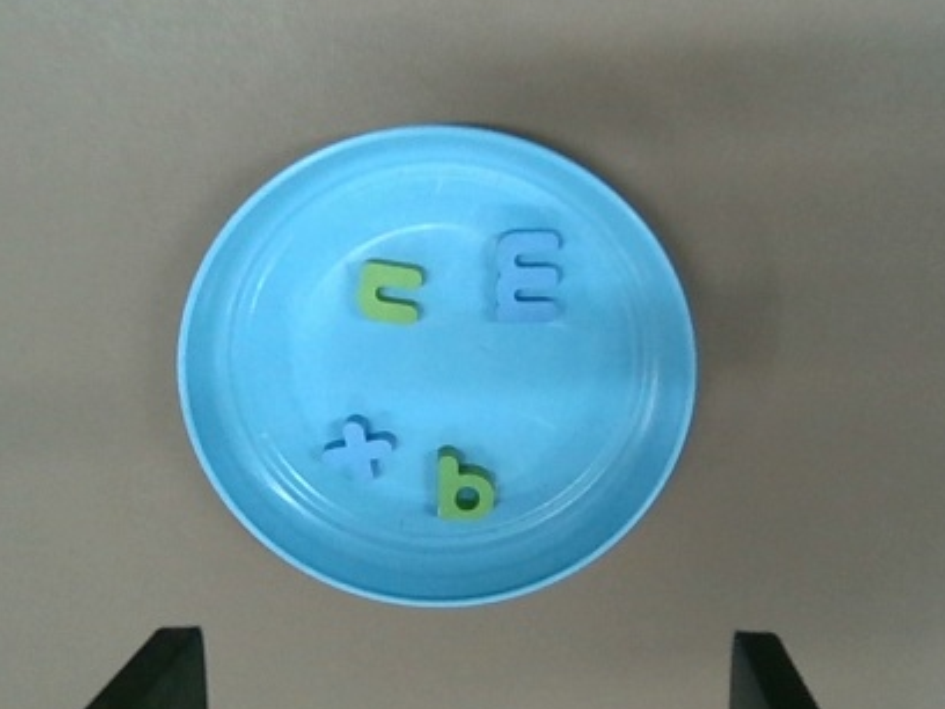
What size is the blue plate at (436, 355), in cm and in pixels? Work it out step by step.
Real span ≈ 19.8 cm
Edge pixels: (179, 366), (696, 366)
Span in pixels = 696 - 179 = 517 px
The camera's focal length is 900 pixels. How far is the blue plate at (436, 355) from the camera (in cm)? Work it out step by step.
Distance from the camera = focal length * real span / span in pixels = 900 * 19.8 / 517 = 34.5 cm
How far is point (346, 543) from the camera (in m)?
0.383
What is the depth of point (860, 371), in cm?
38.3
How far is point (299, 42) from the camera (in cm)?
32.7
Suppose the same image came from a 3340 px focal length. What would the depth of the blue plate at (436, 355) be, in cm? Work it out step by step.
Distance from the camera = focal length * real span / span in pixels = 3340 * 19.8 / 517 = 127.9 cm
